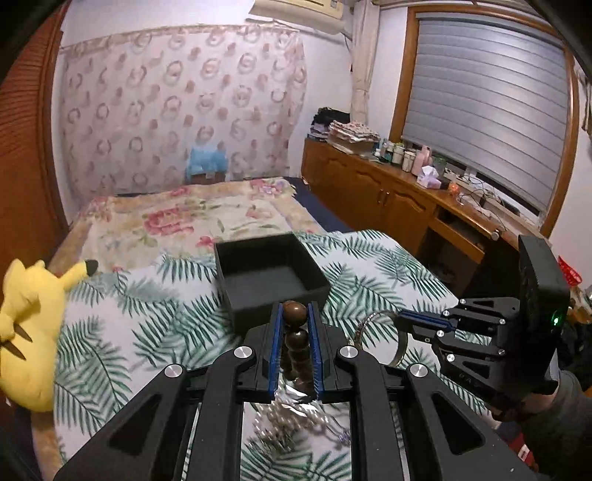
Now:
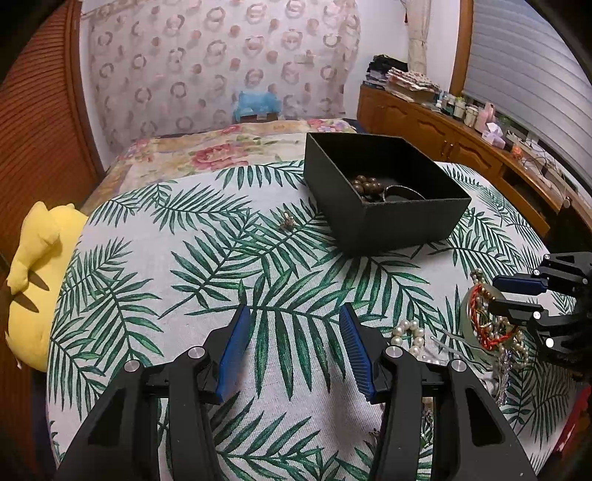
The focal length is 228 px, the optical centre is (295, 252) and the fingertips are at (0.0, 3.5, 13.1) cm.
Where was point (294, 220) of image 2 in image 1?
[206, 309]
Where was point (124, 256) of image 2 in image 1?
[101, 330]
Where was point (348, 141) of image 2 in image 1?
[244, 245]
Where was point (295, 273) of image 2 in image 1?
[204, 347]
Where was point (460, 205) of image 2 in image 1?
[320, 294]
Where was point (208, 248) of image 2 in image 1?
[153, 328]
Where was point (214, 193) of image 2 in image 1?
[156, 286]
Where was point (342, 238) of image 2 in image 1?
[232, 324]
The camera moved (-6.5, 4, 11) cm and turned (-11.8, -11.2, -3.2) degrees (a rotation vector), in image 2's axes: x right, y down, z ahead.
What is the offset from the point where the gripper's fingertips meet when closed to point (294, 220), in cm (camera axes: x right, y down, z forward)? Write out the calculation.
In image 1: (206, 309)
Lens distortion: too large to triangulate
Estimated depth ≈ 20.9 cm
Right of the camera = (x - centre x) × depth / focal length = (294 - 295) × 20.9 / 228 = -0.1 cm
Down from the camera = (y - centre y) × depth / focal length = (220 - 252) × 20.9 / 228 = -2.9 cm
Offset = (right, down, depth) - fingertips = (-0.1, -2.9, 20.9) - (0.0, 3.5, 13.1) = (-0.1, -6.4, 7.8) cm
Is that point where the fingertips would close? no
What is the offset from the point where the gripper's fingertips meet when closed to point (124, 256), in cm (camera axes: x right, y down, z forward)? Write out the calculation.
In image 1: (101, 330)
Lens distortion: too large to triangulate
Estimated depth ≈ 16.9 cm
Right of the camera ≈ -16.0 cm
Down from the camera ≈ 0.4 cm
Offset = (right, down, depth) - fingertips = (-16.0, 0.4, 16.9) - (0.0, 3.5, 13.1) = (-16.0, -3.1, 3.8) cm
Is that point where the fingertips would close? no
